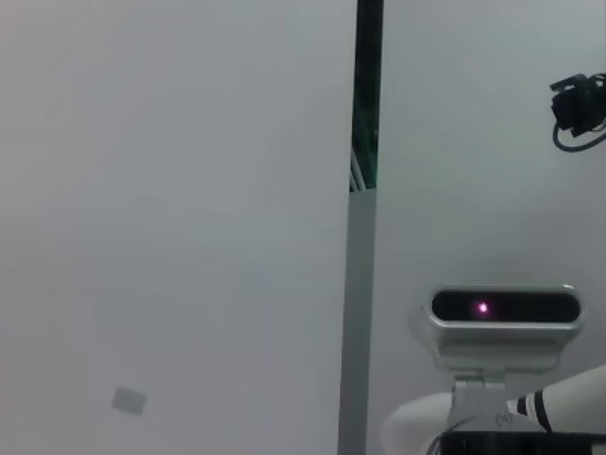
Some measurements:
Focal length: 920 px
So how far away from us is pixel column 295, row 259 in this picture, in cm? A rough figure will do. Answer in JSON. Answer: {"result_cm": 82}
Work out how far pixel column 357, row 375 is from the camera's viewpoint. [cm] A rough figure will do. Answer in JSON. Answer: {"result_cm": 129}
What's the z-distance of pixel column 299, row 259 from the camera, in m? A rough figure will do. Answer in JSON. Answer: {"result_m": 0.82}
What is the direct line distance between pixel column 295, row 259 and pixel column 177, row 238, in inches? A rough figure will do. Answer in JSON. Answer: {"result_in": 4}
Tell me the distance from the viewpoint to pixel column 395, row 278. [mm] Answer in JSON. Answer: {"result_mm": 1266}
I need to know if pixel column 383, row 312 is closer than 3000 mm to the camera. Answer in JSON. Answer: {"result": true}
